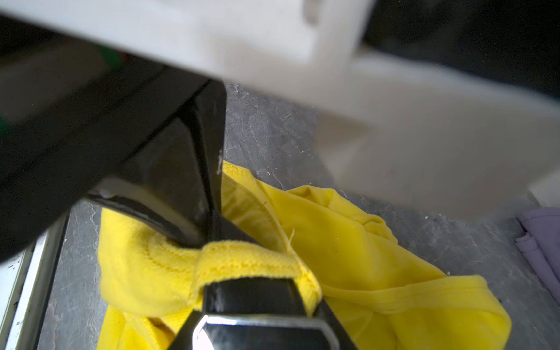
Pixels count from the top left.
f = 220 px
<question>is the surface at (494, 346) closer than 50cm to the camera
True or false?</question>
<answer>true</answer>
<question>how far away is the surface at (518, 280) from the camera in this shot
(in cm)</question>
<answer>around 32.0cm</answer>
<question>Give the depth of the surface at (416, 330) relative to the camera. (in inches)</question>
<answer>around 9.6in</answer>
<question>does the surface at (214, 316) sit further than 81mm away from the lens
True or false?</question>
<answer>false</answer>
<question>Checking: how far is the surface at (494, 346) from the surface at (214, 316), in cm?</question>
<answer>around 32.3cm</answer>
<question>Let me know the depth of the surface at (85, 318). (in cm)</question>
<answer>around 21.1cm</answer>
